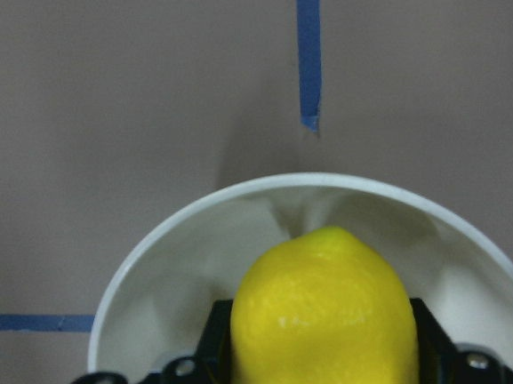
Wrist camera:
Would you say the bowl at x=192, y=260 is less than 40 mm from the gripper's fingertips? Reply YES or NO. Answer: NO
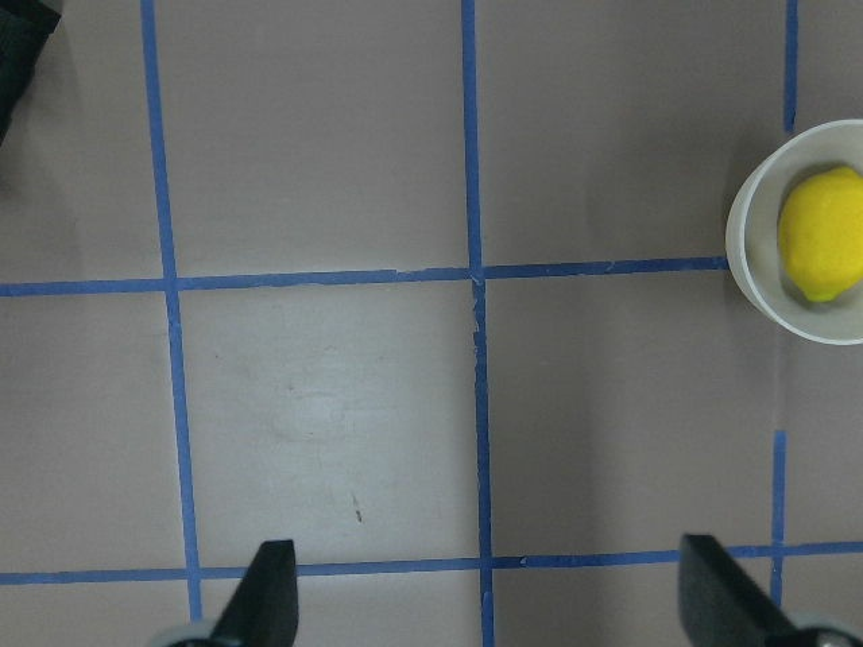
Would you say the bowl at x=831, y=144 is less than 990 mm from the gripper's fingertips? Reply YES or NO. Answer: YES
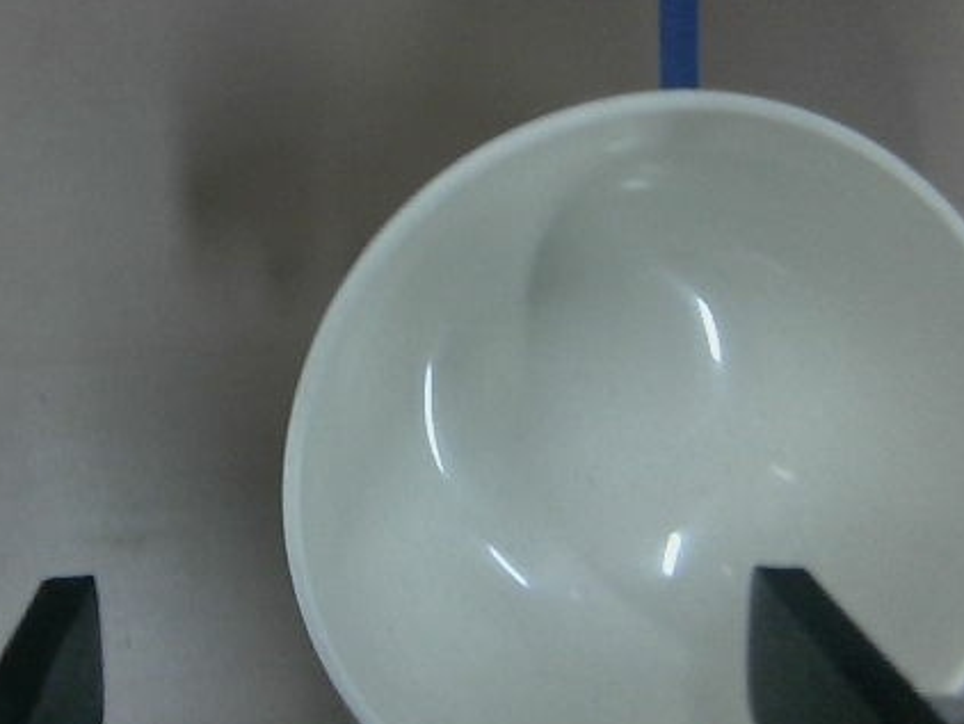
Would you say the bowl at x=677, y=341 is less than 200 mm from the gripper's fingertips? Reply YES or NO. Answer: YES
